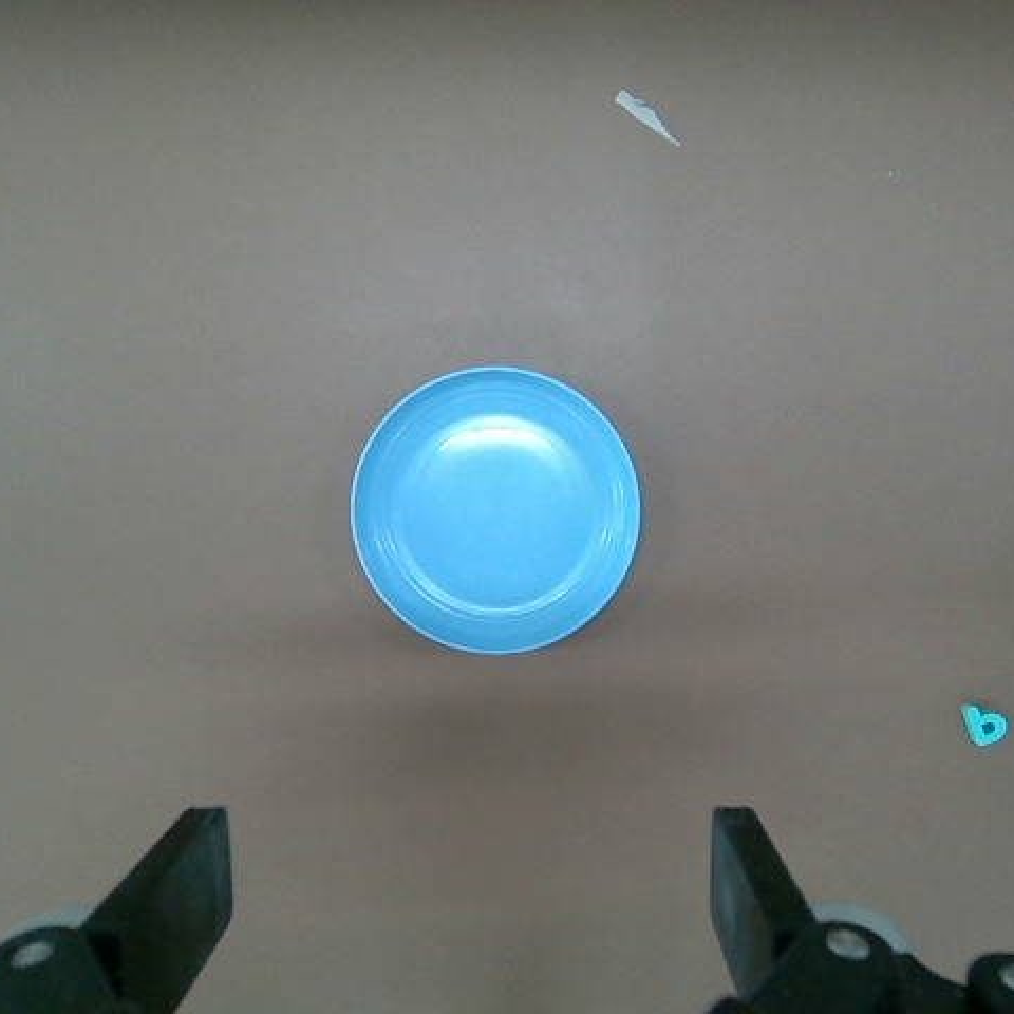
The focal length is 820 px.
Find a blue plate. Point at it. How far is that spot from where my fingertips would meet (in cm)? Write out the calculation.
Where the fingertips would meet: at (472, 825), depth ≈ 16.4 cm
Blue plate: at (497, 491), depth ≈ 57.5 cm
Forward = object depth − fingertip depth = 57.5 − 16.4 = 41.1 cm
Right of the fingertips ≈ -0.8 cm
Down from the fingertips ≈ -8.0 cm
Total distance = √(forward² + right² + down²) = √(41.1² + (-0.8)² + (-8.0)²) = 41.9 cm
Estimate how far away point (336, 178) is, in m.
0.558
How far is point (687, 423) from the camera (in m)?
0.577
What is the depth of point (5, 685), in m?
0.592
